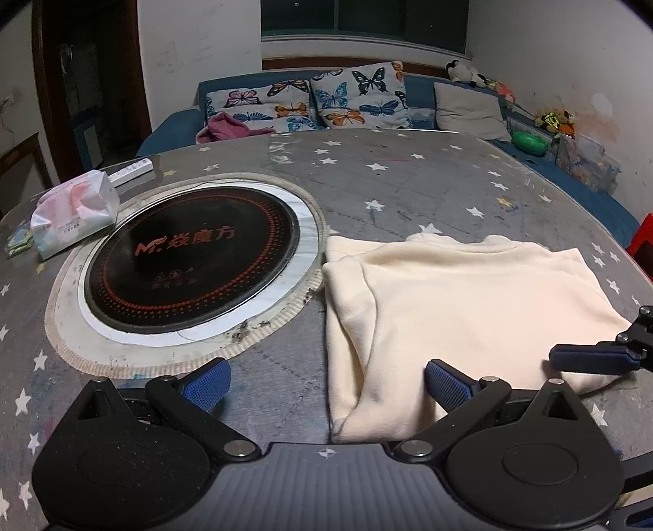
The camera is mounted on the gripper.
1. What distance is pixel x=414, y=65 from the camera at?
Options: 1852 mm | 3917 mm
1852 mm
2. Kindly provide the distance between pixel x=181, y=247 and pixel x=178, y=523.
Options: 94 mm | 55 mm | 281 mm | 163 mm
281 mm
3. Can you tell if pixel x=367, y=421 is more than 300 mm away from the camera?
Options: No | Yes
No
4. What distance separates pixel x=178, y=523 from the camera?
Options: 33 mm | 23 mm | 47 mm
33 mm
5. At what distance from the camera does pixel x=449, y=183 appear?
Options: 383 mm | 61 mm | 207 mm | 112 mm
383 mm
